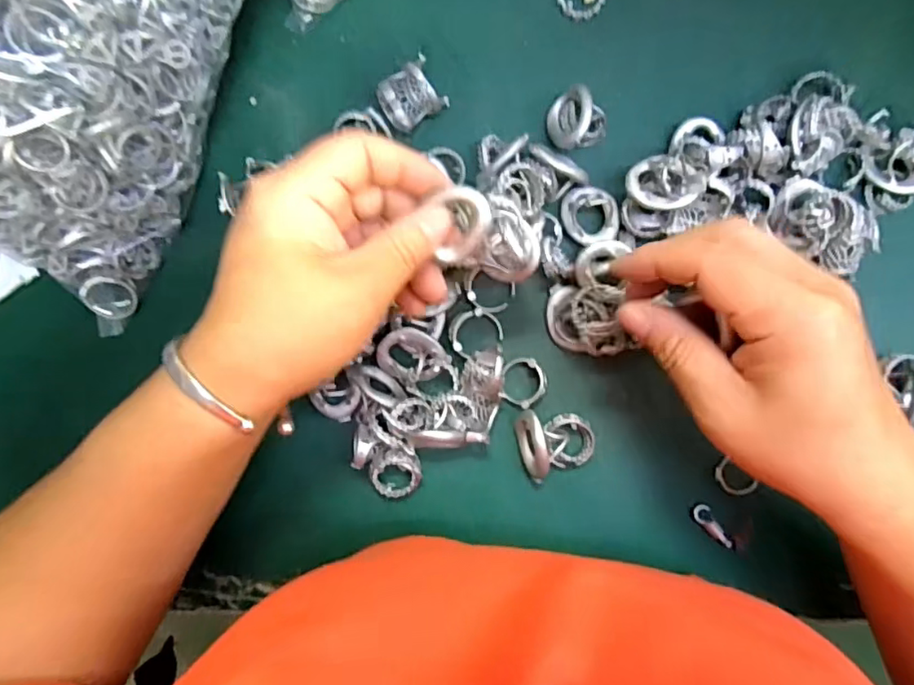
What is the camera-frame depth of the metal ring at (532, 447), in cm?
29.8
